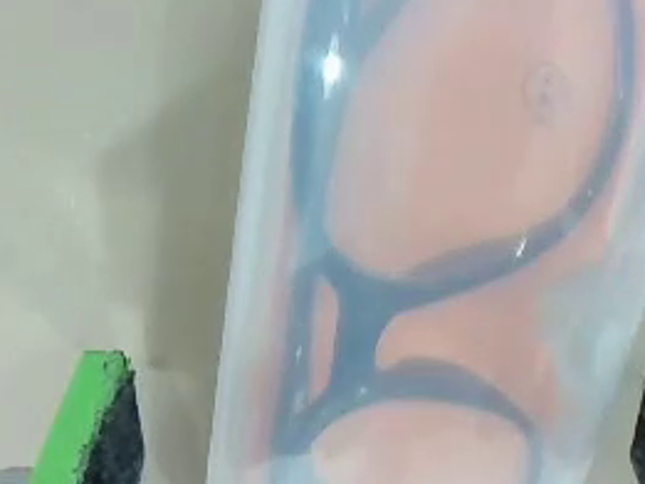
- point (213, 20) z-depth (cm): 14.0
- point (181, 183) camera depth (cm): 15.3
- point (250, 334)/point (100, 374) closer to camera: point (100, 374)
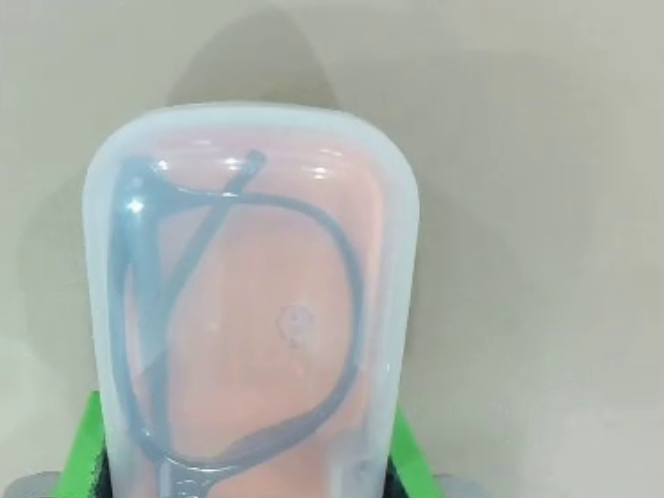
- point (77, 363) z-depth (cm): 16.1
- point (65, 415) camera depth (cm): 16.5
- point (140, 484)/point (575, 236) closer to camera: point (140, 484)
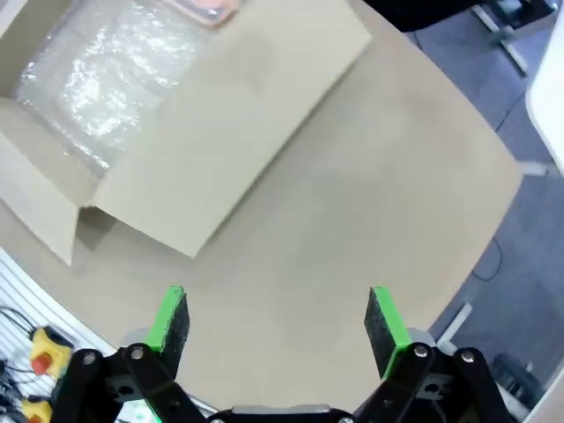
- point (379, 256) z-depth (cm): 41.6
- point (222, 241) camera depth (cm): 38.9
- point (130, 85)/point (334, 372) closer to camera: point (130, 85)
